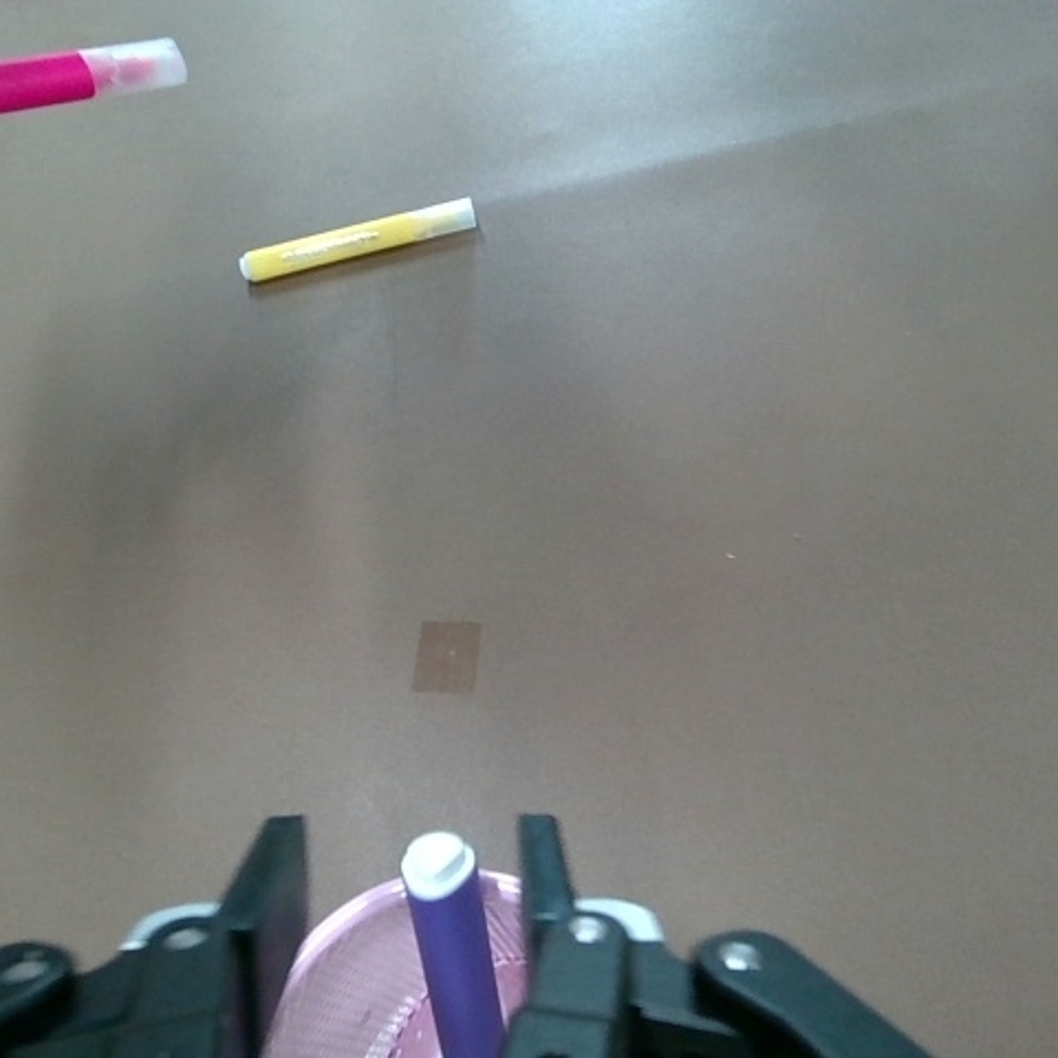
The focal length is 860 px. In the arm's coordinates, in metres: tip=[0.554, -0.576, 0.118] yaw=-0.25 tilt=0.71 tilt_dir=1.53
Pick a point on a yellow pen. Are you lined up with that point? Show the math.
Yellow pen: pixel (446, 219)
Where the gripper would land if lowered straight down: (411, 861)
Offset right in the picture: about -0.018 m (measured parallel to the ground, though from here the point appears right of the landing spot)
Offset up in the picture: about 0.371 m
Picture right, in the arm's axes = (cos(yaw), sin(yaw)) = (cos(-0.25), sin(-0.25)) = (0.969, -0.247)
Picture up, in the arm's axes = (-sin(yaw), cos(yaw)) = (0.247, 0.969)
Move = offset right * picture right + offset up * picture up = -0.018 * (0.969, -0.247) + 0.371 * (0.247, 0.969) = (0.074, 0.364) m
Target = tip + move = (0.554, -0.576) + (0.074, 0.364) = (0.628, -0.212) m
Distance to move = sqrt(0.074^2 + 0.364^2) = 0.371 m
Lined up (within 0.02 m)? 0.371 >= 0.02, so no
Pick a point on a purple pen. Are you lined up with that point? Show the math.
Purple pen: pixel (441, 865)
Where the gripper would land if lowered straight down: (411, 861)
Offset right in the picture: about 0.007 m
Offset up in the picture: about -0.001 m
Picture right, in the arm's axes = (cos(yaw), sin(yaw)) = (cos(-0.25), sin(-0.25)) = (0.969, -0.247)
Picture up, in the arm's axes = (-sin(yaw), cos(yaw)) = (0.247, 0.969)
Move = offset right * picture right + offset up * picture up = 0.007 * (0.969, -0.247) + (-0.001) * (0.247, 0.969) = (0.007, -0.003) m
Target = tip + move = (0.554, -0.576) + (0.007, -0.003) = (0.561, -0.579) m
Distance to move = sqrt(0.007^2 + (-0.003)^2) = 0.008 m
Lined up (within 0.02 m)? 0.008 < 0.02, so yes
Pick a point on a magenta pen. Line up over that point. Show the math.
Magenta pen: pixel (54, 78)
Where the gripper would land if lowered straight down: (411, 861)
Offset right in the picture: about -0.168 m
Offset up in the picture: about 0.339 m
Picture right, in the arm's axes = (cos(yaw), sin(yaw)) = (cos(-0.25), sin(-0.25)) = (0.969, -0.247)
Picture up, in the arm's axes = (-sin(yaw), cos(yaw)) = (0.247, 0.969)
Move = offset right * picture right + offset up * picture up = -0.168 * (0.969, -0.247) + 0.339 * (0.247, 0.969) = (-0.079, 0.370) m
Target = tip + move = (0.554, -0.576) + (-0.079, 0.370) = (0.475, -0.206) m
Distance to move = sqrt((-0.079)^2 + 0.370^2) = 0.378 m
Lined up already (within 0.02 m)? 0.378 >= 0.02, so no
